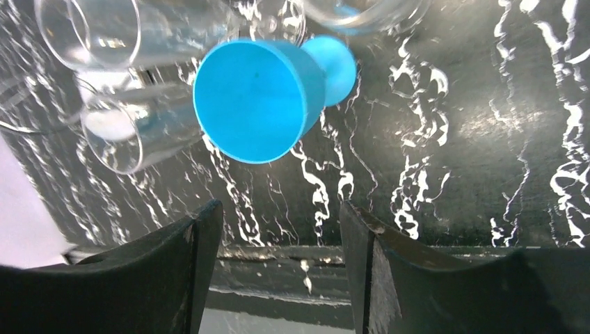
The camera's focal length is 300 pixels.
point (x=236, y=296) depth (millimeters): 555
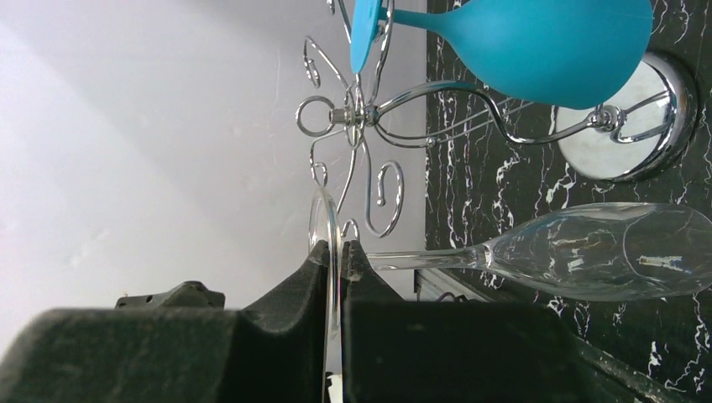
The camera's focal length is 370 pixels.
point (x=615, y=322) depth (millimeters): 434
